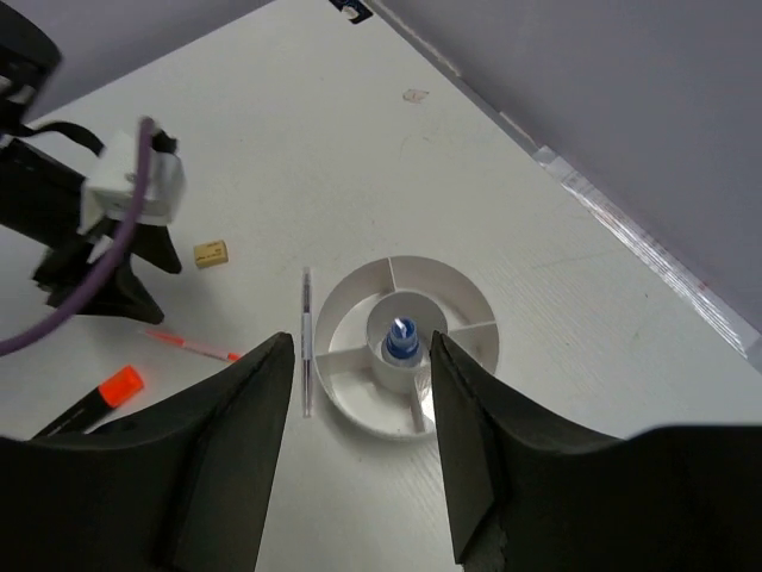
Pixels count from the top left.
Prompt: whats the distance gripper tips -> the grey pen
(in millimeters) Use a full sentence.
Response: The straight-line distance between the gripper tips and the grey pen is 355 mm.

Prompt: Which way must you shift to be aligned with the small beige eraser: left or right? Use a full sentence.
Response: The small beige eraser lies to the gripper's left.

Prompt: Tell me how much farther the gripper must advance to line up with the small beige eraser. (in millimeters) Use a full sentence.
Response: The small beige eraser lies ahead of the gripper tips, along the gripper axis, by 263 mm.

